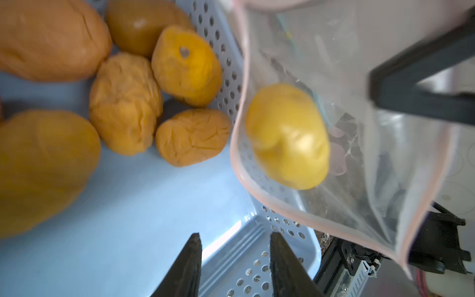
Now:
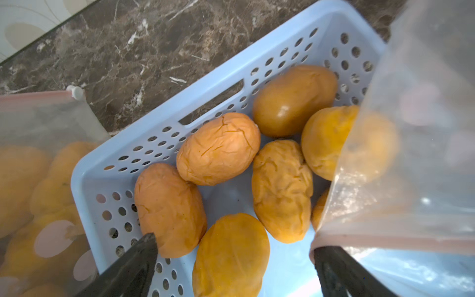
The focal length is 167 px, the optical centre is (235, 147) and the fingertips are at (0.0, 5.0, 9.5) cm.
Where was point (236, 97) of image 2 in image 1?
out of view
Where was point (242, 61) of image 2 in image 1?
out of view
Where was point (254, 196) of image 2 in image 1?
[91, 99]
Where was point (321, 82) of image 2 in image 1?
[178, 17]
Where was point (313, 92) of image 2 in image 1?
[170, 19]
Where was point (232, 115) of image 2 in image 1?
out of view
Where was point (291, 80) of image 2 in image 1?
[152, 1]
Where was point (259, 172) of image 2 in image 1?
[102, 78]
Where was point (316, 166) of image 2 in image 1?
[158, 73]
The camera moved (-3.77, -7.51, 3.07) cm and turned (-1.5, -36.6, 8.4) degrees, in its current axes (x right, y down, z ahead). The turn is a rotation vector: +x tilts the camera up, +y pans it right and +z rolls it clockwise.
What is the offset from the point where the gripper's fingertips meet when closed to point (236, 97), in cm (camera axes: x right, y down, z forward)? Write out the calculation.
In image 1: out of view, so can't triangulate
Depth ≈ 16.1 cm
Right of the camera ≈ 0.1 cm
Down from the camera ≈ -4.6 cm
Offset = (right, down, depth) − fingertips = (0.1, -4.6, 16.1) − (0.0, 5.0, 9.5) = (0.1, -9.6, 6.6) cm
Between the fingers? no
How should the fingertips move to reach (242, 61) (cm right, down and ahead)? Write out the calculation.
In image 1: out of view, so can't triangulate
Depth ≈ 13.1 cm
Right of the camera ≈ 0.5 cm
Down from the camera ≈ -6.4 cm
Offset = (right, down, depth) − fingertips = (0.5, -6.4, 13.1) − (0.0, 5.0, 9.5) = (0.5, -11.4, 3.6) cm
Between the fingers? no
